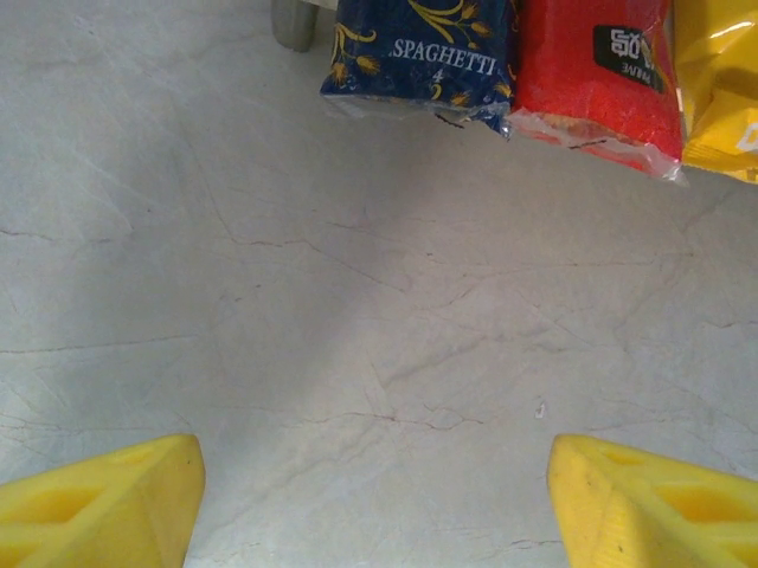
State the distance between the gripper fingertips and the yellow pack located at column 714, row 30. 26.7 centimetres
